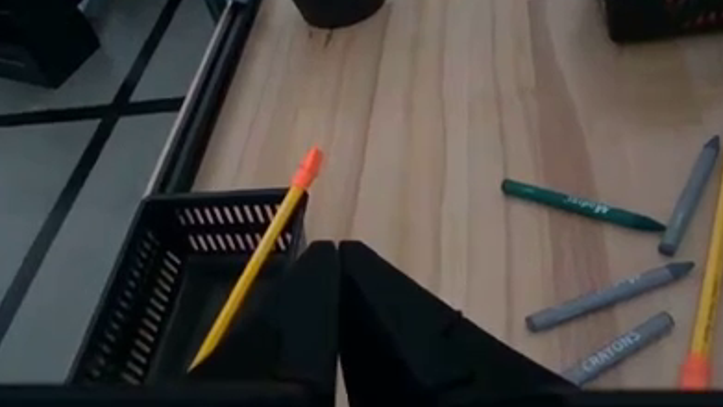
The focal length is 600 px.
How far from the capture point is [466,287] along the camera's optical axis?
34.5 centimetres

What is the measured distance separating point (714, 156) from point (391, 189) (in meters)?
0.186

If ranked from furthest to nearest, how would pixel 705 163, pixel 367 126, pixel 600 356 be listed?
pixel 367 126 → pixel 705 163 → pixel 600 356

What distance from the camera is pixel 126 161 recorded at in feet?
5.957

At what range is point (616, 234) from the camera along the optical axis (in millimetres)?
348

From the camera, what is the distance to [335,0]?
1.649ft

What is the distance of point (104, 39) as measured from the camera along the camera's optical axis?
2341 mm

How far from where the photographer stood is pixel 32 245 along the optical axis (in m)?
1.663

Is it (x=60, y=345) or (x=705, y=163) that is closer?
(x=705, y=163)

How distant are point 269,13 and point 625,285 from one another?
0.402 metres

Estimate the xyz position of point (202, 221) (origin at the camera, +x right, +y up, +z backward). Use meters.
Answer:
(-0.100, -0.011, -0.369)

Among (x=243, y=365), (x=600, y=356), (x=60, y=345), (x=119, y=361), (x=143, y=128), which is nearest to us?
(x=243, y=365)

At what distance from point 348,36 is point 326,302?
0.467 m

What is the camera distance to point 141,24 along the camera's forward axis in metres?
2.340

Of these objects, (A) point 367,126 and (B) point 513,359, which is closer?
(B) point 513,359

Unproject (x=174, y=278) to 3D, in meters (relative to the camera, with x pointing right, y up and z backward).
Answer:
(-0.122, -0.049, -0.381)

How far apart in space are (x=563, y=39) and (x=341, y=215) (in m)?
0.216

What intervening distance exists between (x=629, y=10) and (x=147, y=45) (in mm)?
2143

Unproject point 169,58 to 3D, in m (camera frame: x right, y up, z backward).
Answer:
(-0.717, 0.540, -2.141)

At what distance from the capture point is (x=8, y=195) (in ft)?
6.007

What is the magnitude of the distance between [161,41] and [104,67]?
0.803 feet

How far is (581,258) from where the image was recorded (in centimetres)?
34.3

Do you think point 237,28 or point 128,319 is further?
point 237,28
